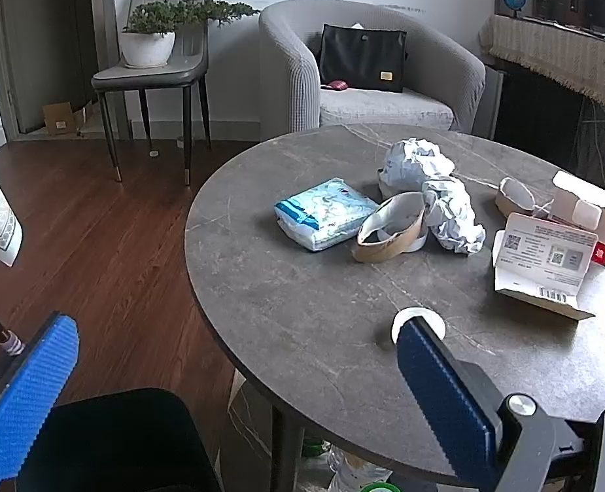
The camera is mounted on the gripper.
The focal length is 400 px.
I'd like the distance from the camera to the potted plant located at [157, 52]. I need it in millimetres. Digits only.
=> 1318
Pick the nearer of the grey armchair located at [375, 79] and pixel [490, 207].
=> pixel [490, 207]
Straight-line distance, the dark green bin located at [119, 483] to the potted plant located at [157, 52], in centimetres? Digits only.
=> 140.2
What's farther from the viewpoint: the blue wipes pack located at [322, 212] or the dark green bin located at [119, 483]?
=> dark green bin
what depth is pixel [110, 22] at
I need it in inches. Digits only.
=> 60.0
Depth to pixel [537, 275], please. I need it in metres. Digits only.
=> 0.262
